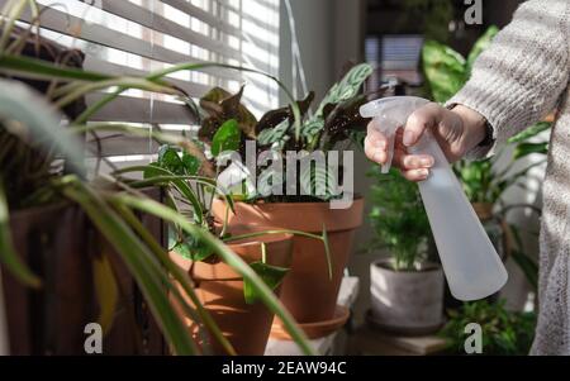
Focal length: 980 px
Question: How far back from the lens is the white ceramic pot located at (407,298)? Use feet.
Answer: roughly 6.8 ft

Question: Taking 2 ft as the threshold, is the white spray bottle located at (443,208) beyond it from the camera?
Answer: yes

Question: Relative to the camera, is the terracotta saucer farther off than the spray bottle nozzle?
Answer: yes

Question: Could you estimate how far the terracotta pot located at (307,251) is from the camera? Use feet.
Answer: roughly 4.5 ft

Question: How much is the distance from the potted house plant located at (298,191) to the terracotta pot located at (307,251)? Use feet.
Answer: roughly 0.3 ft

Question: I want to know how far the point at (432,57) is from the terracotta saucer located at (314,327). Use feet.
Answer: roughly 3.8 ft

